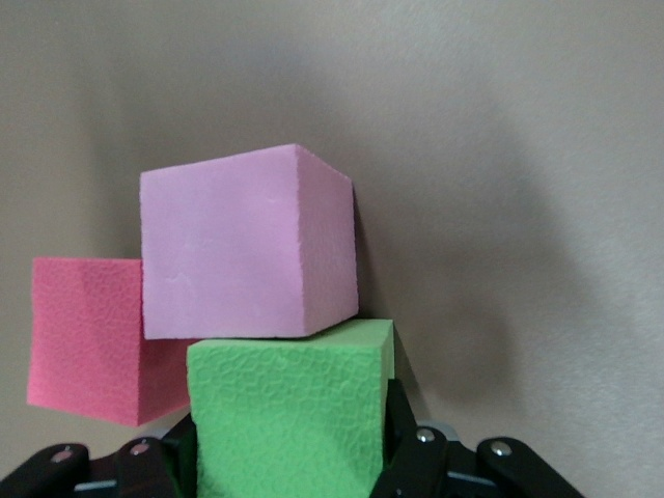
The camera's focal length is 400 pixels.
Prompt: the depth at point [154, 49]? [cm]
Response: 22.1

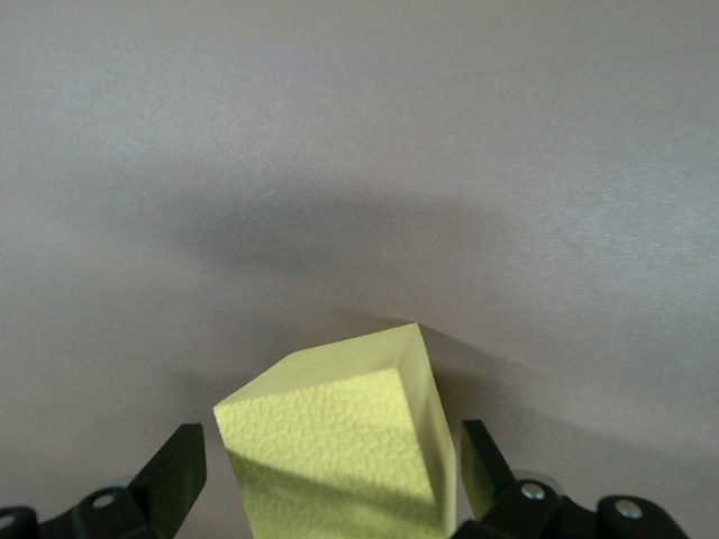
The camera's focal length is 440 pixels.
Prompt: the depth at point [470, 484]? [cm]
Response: 13.5

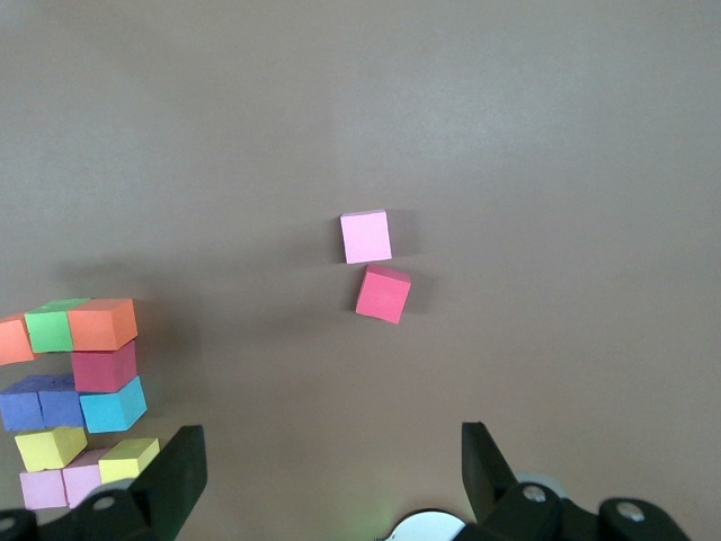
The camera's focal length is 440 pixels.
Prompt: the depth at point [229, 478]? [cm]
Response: 71.9

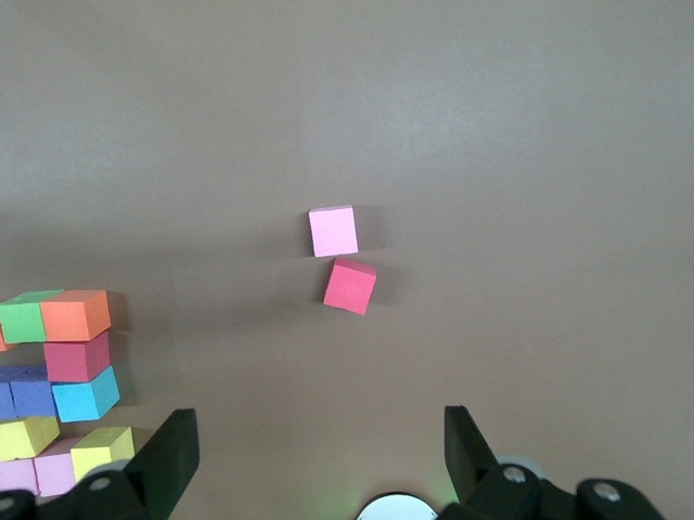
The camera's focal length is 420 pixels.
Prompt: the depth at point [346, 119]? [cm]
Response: 59.0

